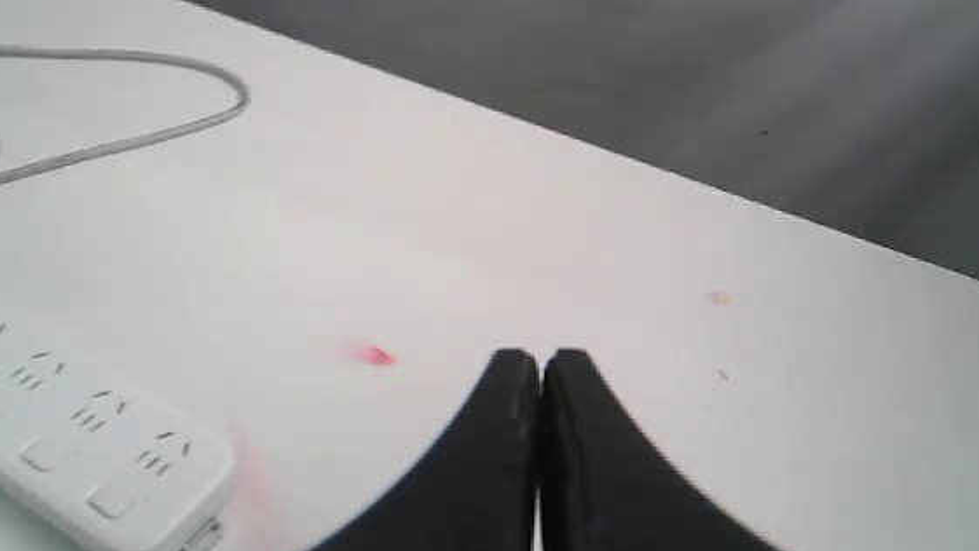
What advance is still needed to bring the fingertips level with the power strip at pixel column 77, row 450? Answer in mm.
Answer:
Along the tool axis, the power strip at pixel column 77, row 450 sits beyond the tool tip by 251 mm.
quick check: the power strip at pixel column 77, row 450 left or right of the tool tip
Answer:
From the hand's current position, the power strip at pixel column 77, row 450 is to the left.
